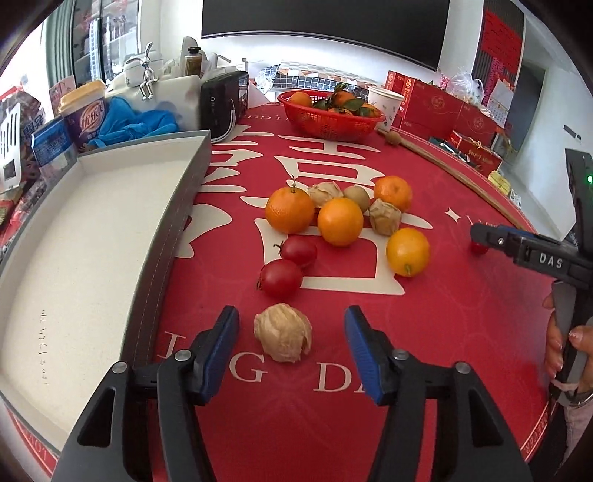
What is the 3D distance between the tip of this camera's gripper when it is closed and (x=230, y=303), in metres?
0.037

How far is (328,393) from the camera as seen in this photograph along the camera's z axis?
0.338 ft

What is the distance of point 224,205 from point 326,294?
0.114 metres

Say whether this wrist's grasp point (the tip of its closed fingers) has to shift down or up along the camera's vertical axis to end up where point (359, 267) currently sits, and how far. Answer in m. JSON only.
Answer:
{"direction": "up", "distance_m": 0.025}

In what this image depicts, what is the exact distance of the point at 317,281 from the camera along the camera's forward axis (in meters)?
0.147

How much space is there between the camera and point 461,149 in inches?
40.32

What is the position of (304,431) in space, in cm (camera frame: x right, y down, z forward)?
(0.7, 9.0, 8.9)

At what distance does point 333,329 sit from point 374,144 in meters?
0.310

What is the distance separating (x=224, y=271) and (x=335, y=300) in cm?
7.4

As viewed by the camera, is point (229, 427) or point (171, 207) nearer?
point (229, 427)

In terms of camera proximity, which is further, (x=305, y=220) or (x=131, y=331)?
(x=305, y=220)

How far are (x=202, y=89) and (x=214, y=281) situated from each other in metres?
0.245

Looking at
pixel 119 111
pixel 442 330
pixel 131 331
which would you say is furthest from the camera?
pixel 119 111

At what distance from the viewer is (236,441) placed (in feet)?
0.269

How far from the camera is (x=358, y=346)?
90mm

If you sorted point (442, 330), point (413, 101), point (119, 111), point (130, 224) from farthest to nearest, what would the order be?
1. point (413, 101)
2. point (119, 111)
3. point (130, 224)
4. point (442, 330)

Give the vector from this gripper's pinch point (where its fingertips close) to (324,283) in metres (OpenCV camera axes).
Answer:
(0.022, -0.015, 0.017)

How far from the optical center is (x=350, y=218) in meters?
0.150

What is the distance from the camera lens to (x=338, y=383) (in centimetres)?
10.7

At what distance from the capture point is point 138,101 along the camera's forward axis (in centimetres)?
20.7

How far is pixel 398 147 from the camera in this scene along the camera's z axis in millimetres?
328

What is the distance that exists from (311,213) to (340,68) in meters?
1.856

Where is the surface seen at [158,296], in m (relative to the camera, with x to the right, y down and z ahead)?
(-0.079, 0.025, 0.118)

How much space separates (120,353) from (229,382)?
0.058 m

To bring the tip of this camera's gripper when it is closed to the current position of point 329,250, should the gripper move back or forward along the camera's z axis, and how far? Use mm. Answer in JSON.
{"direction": "forward", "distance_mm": 35}

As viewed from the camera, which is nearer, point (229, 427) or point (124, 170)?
point (229, 427)

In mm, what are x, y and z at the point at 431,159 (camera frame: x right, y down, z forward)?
(240, -160, 310)
